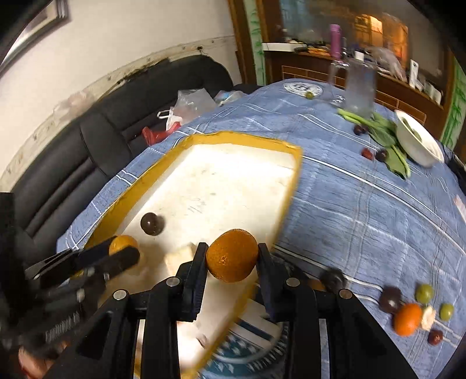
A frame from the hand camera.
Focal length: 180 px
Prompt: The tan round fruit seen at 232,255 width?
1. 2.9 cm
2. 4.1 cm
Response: 1

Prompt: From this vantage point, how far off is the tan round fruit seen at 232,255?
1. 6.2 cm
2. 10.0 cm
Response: 2

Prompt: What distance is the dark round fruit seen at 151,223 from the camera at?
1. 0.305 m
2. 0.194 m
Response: 2

